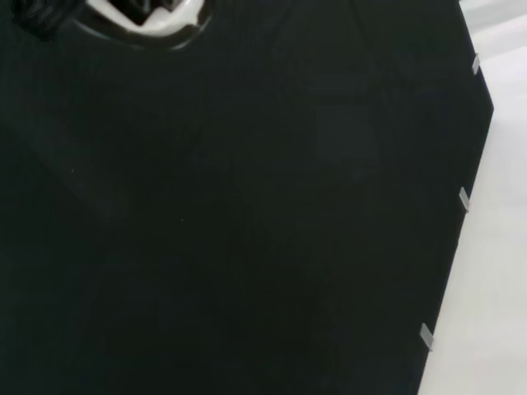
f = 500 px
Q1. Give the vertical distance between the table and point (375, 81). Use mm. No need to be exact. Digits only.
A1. 0

